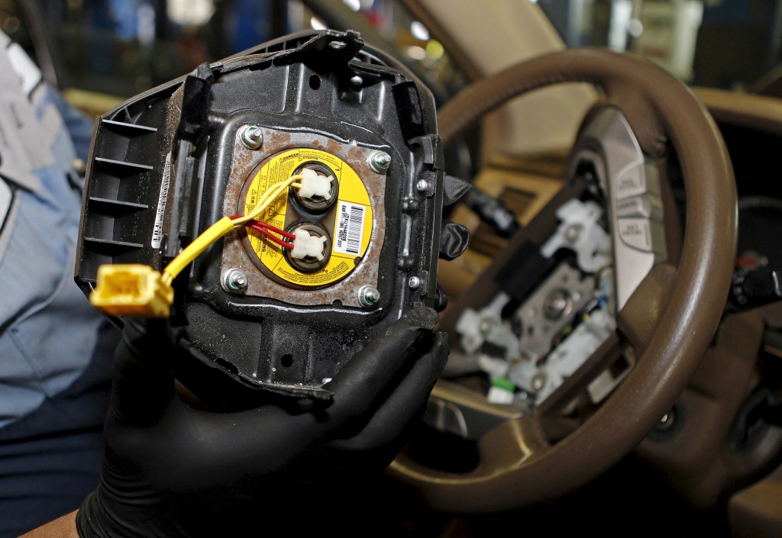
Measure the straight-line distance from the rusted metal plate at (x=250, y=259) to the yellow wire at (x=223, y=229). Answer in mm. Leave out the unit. 38
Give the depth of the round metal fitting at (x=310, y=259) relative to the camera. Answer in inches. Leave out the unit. 18
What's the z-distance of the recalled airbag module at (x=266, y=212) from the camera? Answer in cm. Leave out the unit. 45
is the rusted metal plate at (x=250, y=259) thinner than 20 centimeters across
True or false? True.
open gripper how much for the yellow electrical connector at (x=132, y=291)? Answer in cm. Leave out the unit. 2
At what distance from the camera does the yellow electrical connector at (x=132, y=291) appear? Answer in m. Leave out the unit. 0.35
